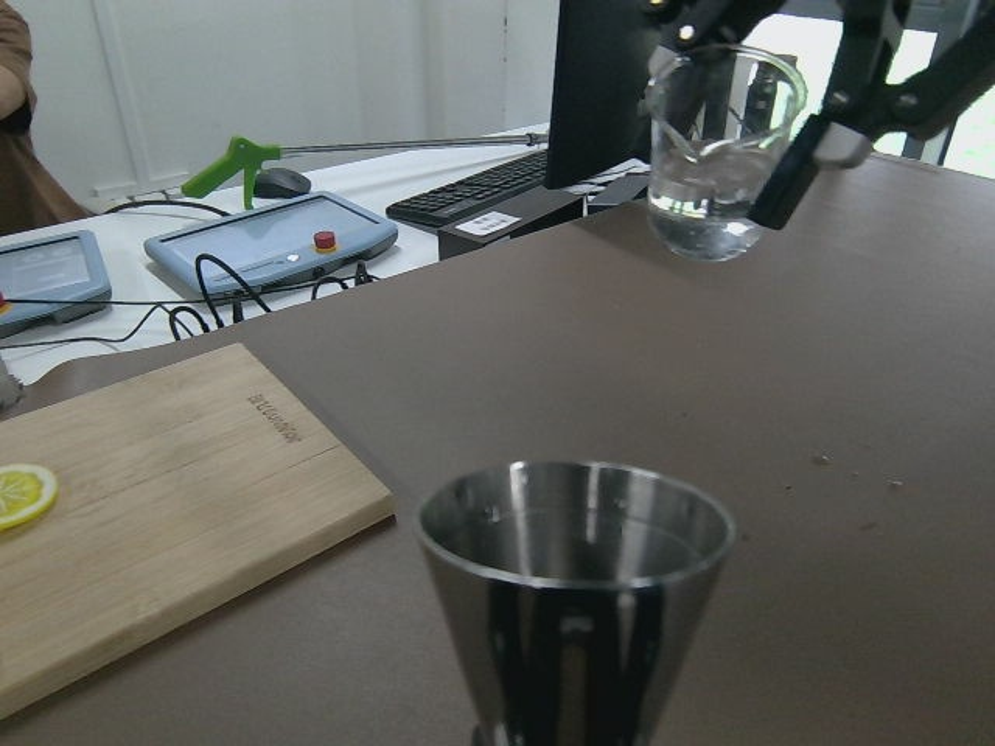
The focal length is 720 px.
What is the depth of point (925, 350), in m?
0.613
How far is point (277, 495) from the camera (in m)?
0.439
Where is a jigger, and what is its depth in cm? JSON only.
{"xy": [576, 571], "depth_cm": 16.0}
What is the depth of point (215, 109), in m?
2.378
